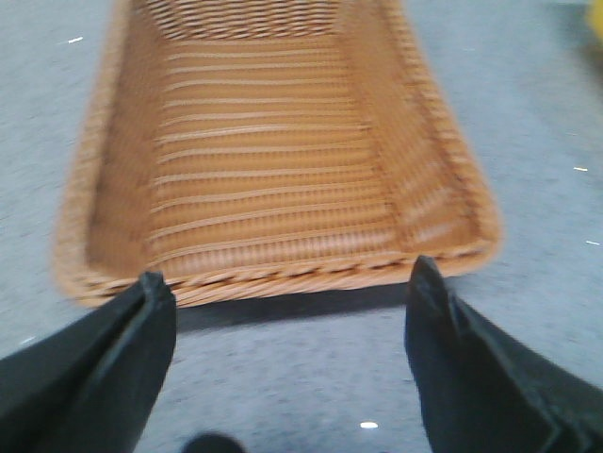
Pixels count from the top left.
Measured from the camera, the spot at pixel <67, 233> is 23.5cm away.
Measured from the camera, the spot at pixel <529, 211> is 36.0cm away.
Measured from the camera, the spot at pixel <340, 62> is 44.0cm away.
Measured from the camera, the spot at pixel <535, 238> is 34.3cm away.
Measured from the camera, the spot at pixel <57, 93> is 40.2cm away.
Measured from the camera, the spot at pixel <353, 48> is 43.4cm away.
